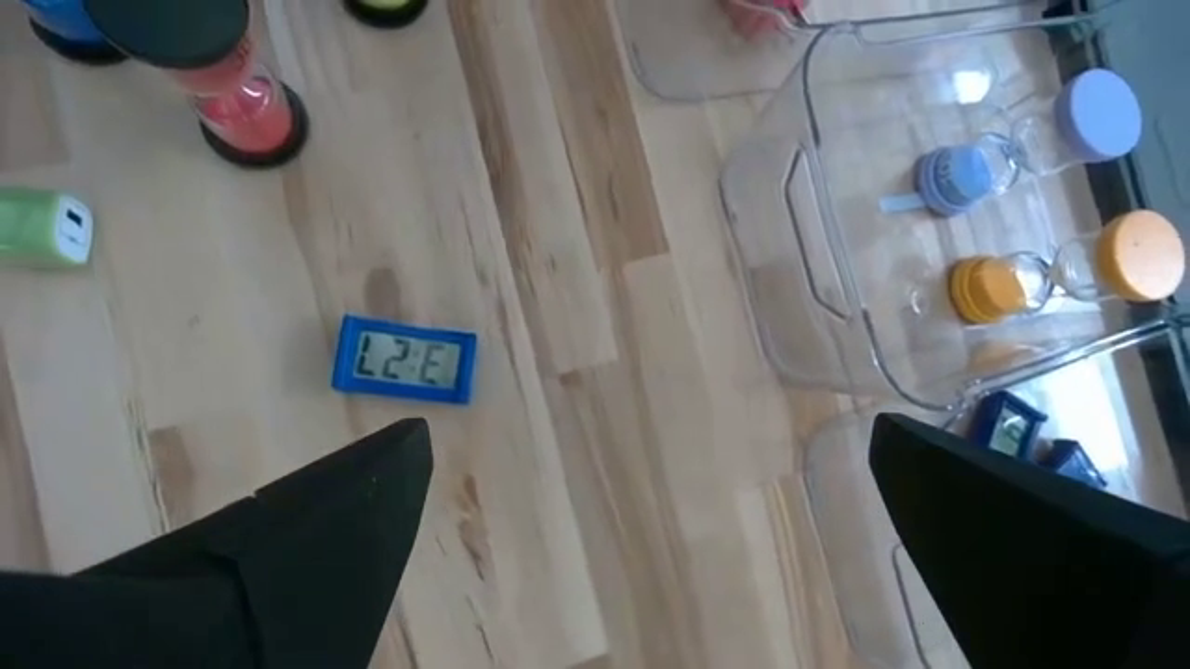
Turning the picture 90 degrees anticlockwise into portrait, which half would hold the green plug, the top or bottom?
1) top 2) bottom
2
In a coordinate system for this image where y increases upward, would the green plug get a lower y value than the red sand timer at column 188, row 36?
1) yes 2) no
1
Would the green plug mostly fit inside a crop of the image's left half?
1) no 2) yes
2
